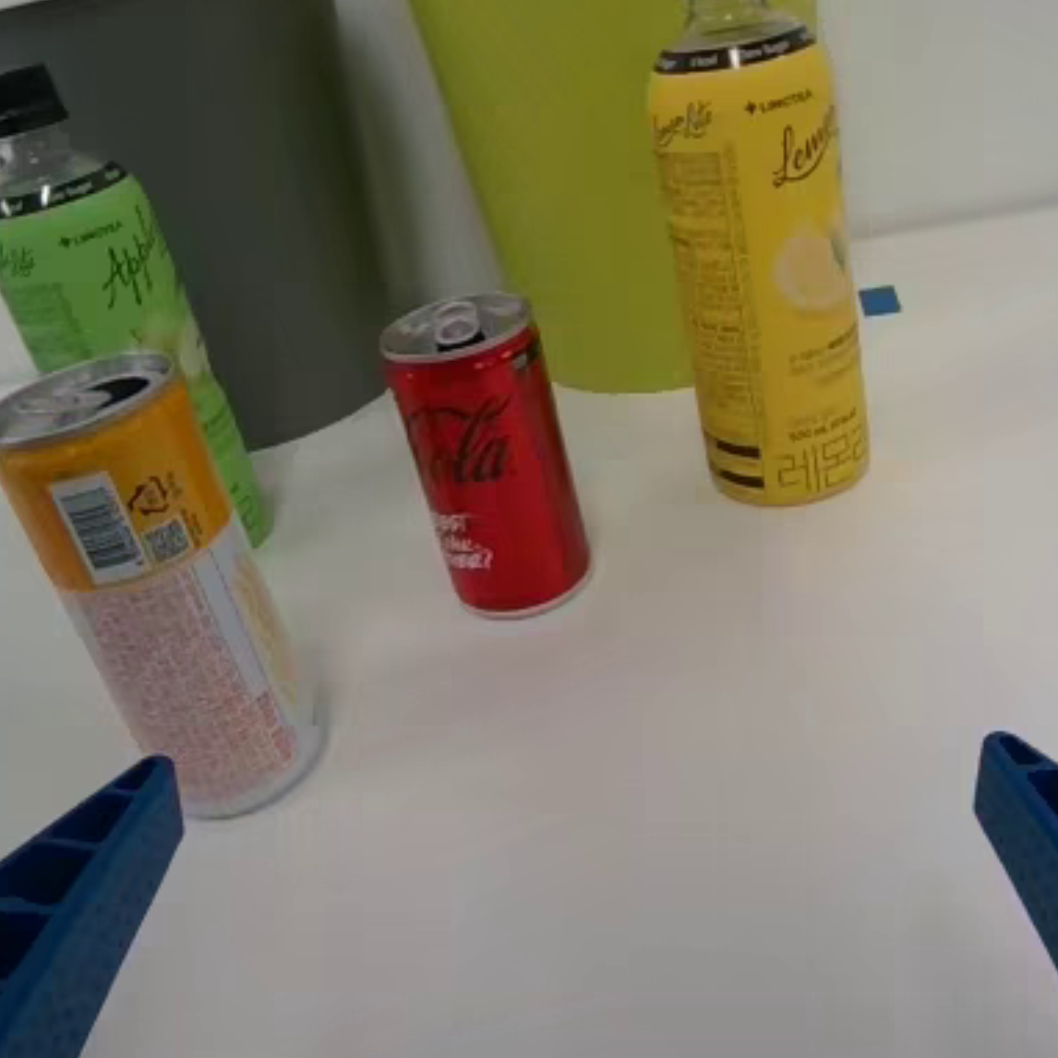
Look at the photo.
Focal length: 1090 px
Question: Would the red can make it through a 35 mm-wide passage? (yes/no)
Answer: No.

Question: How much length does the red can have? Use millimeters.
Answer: 114 mm.

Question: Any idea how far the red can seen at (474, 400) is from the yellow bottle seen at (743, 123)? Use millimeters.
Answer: 123 mm.

